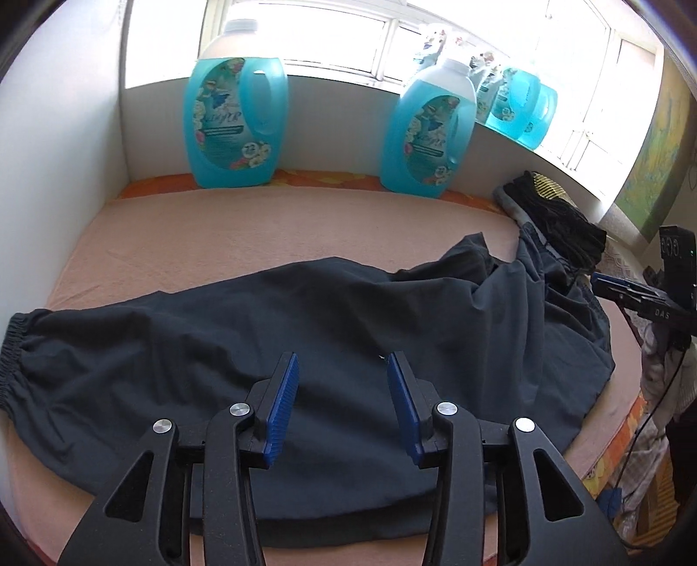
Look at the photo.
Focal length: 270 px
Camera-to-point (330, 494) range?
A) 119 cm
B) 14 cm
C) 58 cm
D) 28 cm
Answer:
B
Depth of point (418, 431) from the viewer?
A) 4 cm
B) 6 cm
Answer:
B
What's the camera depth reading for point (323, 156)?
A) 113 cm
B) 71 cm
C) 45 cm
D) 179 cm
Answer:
C
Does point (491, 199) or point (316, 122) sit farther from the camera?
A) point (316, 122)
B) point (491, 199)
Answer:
B
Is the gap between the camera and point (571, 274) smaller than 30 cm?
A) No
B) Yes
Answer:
A
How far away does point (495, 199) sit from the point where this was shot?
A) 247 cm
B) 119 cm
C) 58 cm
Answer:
C
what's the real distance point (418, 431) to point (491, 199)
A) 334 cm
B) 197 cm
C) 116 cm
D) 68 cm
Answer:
D
